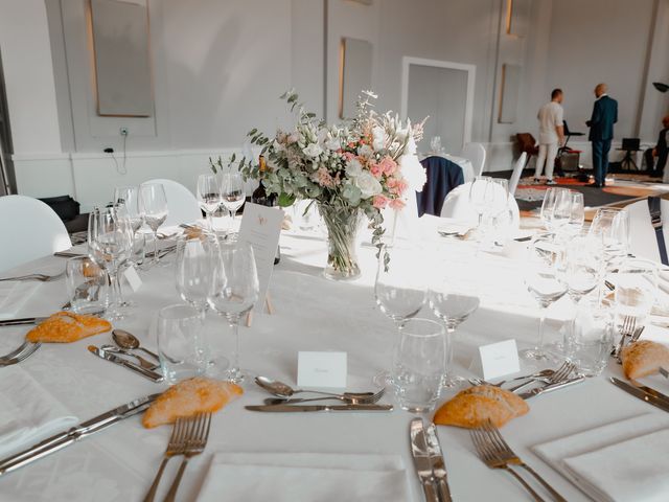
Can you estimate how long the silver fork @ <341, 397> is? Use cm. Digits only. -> 15.9
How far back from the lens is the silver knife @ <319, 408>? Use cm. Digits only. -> 92.6
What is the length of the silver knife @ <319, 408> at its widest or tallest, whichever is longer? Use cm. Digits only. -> 19.5
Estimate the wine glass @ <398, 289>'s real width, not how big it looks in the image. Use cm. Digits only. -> 7.4
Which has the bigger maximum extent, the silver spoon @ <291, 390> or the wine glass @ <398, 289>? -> wine glass
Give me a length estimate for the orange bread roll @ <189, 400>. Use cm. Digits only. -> 12.9
